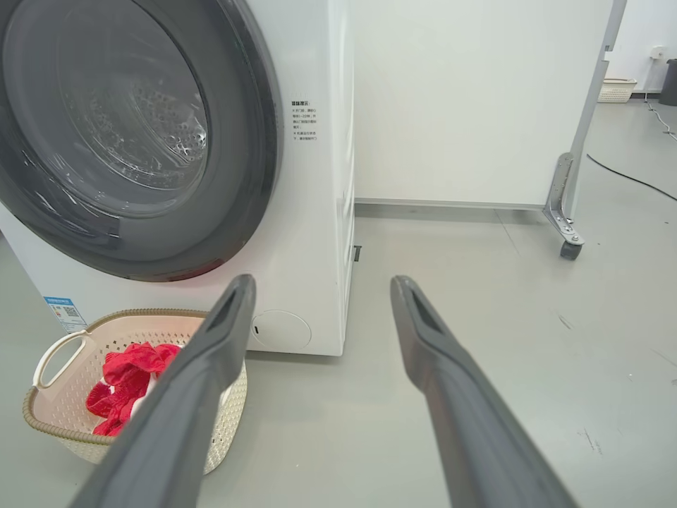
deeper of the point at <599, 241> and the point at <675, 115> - the point at <675, 115>
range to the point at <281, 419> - 55cm
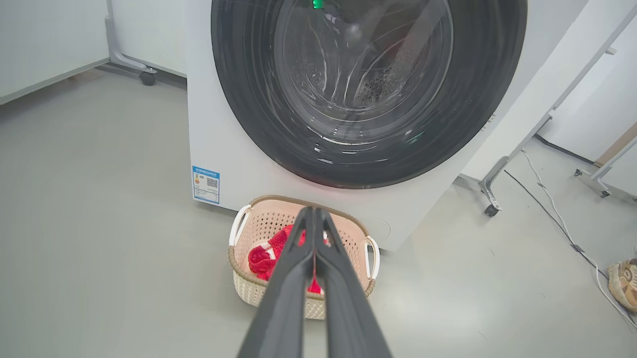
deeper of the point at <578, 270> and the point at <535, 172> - the point at <535, 172>
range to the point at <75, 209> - 53cm
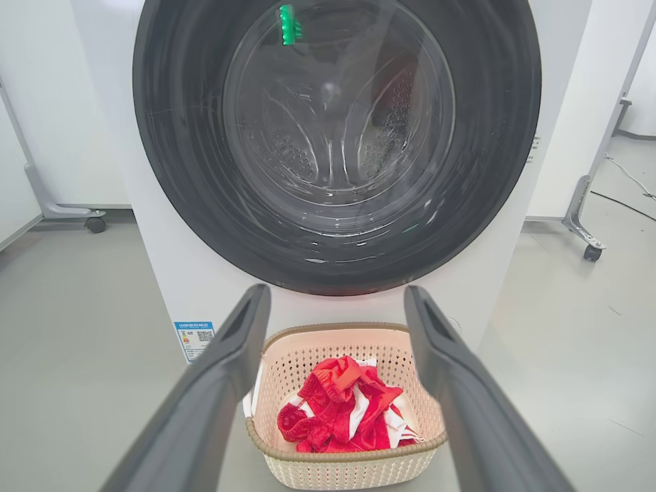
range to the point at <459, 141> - 42cm
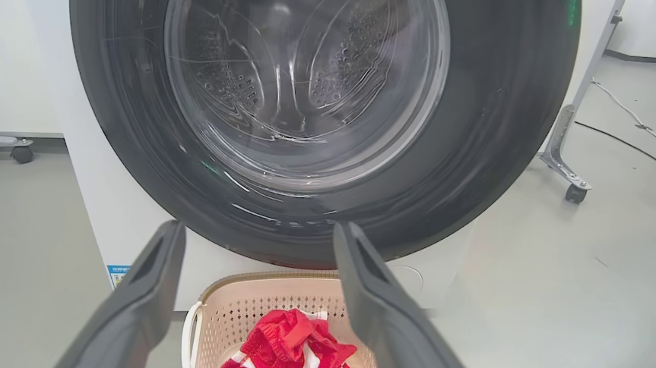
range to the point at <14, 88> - 93cm
